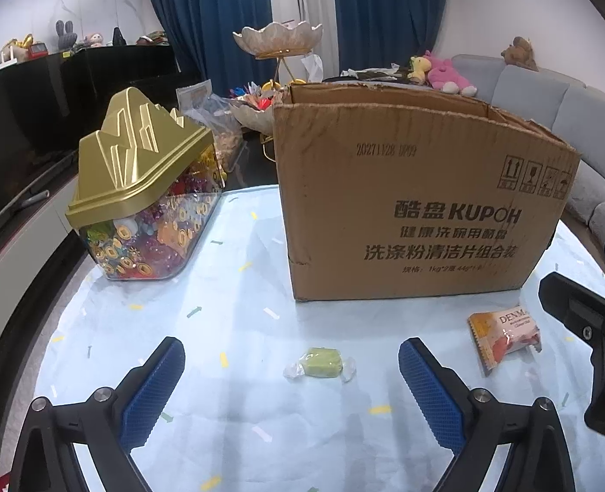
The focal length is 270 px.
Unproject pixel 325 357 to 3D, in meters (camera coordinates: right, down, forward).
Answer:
(0.016, 0.074, 0.165)

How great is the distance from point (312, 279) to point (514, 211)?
0.161 meters

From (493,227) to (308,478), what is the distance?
20.3cm

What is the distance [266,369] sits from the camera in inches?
6.60

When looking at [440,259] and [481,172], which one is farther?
[440,259]

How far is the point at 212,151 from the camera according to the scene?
1.101 ft

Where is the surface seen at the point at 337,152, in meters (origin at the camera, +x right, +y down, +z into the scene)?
(0.018, -0.049, 0.132)

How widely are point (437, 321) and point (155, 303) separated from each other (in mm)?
251

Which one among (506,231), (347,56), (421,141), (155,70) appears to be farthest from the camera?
(347,56)

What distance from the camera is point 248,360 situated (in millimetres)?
174

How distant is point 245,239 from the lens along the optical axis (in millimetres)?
287

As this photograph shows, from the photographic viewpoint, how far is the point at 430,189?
0.463 ft

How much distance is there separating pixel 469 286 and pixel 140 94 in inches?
15.20

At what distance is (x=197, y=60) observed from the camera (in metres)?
1.938

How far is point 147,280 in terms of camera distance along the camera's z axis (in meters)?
0.244

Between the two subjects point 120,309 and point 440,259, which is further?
point 120,309

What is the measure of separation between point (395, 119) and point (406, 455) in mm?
188

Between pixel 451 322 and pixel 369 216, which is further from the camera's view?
pixel 451 322

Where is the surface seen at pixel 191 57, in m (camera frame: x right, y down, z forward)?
(-1.049, -1.882, 1.949)

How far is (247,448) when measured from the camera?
123 mm

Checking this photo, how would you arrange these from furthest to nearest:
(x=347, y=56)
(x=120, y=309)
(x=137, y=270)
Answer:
1. (x=347, y=56)
2. (x=137, y=270)
3. (x=120, y=309)

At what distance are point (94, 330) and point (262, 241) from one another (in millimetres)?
204

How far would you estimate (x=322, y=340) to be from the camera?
0.604 ft
